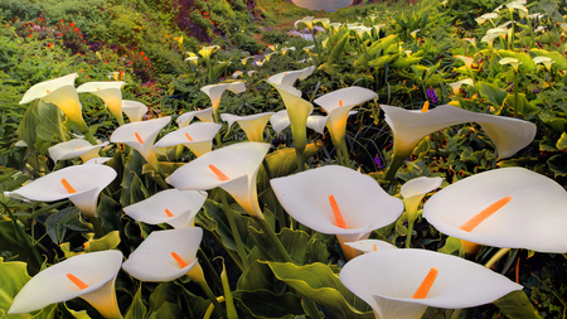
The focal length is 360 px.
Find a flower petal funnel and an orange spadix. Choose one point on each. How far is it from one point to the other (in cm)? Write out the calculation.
Flower petal funnel: pixel (337, 202), depth ~ 36.6 cm
Orange spadix: pixel (484, 214), depth ~ 32.0 cm
Offset across the image ~ 12.3 cm
Depth offset = 36.6 - 32.0 = 4.6 cm
Distance = sqrt(offset across the image**2 + depth offset**2) = sqrt(12.3**2 + 4.6**2) = 13.1 cm
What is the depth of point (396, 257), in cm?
29.7
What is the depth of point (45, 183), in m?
0.479
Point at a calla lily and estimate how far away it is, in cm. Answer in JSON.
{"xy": [450, 116], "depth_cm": 39.0}
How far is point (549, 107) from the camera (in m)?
0.645
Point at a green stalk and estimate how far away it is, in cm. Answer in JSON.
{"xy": [234, 230], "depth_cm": 47.4}
